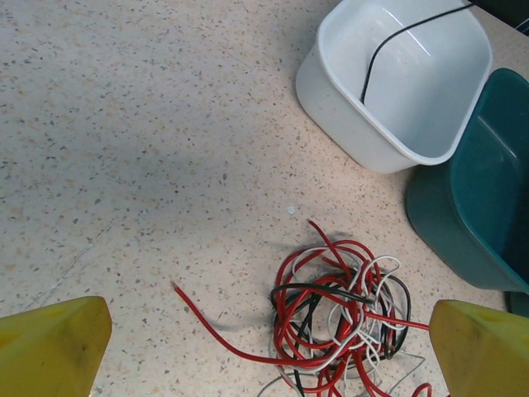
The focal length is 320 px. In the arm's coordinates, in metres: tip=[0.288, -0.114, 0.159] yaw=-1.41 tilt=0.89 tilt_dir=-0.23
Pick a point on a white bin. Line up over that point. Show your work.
White bin: pixel (431, 70)
Spot straight below the gripper: (178, 310)
Error right in the image: about 0.283 m
Error up in the image: about 0.286 m
Image right, in the arm's axes = (cos(yaw), sin(yaw)) = (cos(-1.41), sin(-1.41)) = (0.160, -0.987)
Image up, in the arm's axes = (-sin(yaw), cos(yaw)) = (0.987, 0.160)
Move = error right * image right + error up * image up = 0.283 * (0.160, -0.987) + 0.286 * (0.987, 0.160) = (0.328, -0.234) m
Goal = tip + move = (0.288, -0.114) + (0.328, -0.234) = (0.616, -0.348) m
Distance to move = sqrt(0.328^2 + (-0.234)^2) = 0.403 m
Lined up to begin with (within 0.02 m)? 0.403 >= 0.02, so no
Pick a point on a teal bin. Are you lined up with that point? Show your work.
Teal bin: pixel (483, 219)
Spot straight below the gripper: (178, 310)
Error right in the image: about 0.340 m
Error up in the image: about 0.101 m
Image right, in the arm's axes = (cos(yaw), sin(yaw)) = (cos(-1.41), sin(-1.41)) = (0.160, -0.987)
Image up, in the arm's axes = (-sin(yaw), cos(yaw)) = (0.987, 0.160)
Move = error right * image right + error up * image up = 0.340 * (0.160, -0.987) + 0.101 * (0.987, 0.160) = (0.154, -0.319) m
Goal = tip + move = (0.288, -0.114) + (0.154, -0.319) = (0.442, -0.433) m
Distance to move = sqrt(0.154^2 + (-0.319)^2) = 0.354 m
Lined up (within 0.02 m)? 0.354 >= 0.02, so no
